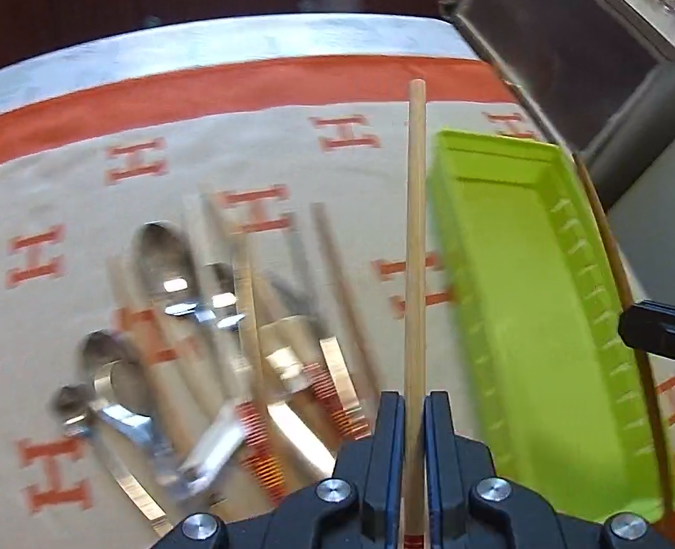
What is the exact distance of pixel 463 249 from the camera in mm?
270

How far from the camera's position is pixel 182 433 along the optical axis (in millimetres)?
227

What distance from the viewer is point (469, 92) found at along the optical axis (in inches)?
16.57

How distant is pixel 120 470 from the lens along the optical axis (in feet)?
0.690

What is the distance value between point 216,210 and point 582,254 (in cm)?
27.5

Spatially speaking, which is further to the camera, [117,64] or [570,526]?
[117,64]

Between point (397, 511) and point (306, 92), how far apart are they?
37.3 centimetres

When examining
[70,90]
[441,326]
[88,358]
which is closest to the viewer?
[88,358]

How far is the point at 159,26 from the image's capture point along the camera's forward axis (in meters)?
0.826

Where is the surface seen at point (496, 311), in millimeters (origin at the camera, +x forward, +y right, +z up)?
(291, 110, -26)

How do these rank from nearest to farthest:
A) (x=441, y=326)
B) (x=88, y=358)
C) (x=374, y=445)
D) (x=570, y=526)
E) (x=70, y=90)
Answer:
(x=570, y=526) → (x=374, y=445) → (x=88, y=358) → (x=441, y=326) → (x=70, y=90)

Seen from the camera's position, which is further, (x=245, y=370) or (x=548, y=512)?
(x=245, y=370)

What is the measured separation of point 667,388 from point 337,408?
271mm

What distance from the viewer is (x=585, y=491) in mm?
229

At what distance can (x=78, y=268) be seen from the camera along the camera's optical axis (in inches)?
10.49

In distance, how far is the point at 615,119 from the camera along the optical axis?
2.013 feet

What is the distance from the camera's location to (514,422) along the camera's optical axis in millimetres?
209

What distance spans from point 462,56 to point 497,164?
21.2 cm

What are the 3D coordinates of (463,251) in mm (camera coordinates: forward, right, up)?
(270, 80, 15)

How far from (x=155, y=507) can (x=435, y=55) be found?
0.500 meters

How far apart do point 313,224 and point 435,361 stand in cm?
12.5

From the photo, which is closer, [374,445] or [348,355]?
[374,445]

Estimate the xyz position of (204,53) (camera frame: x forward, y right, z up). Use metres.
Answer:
(0.402, -0.146, 0.227)
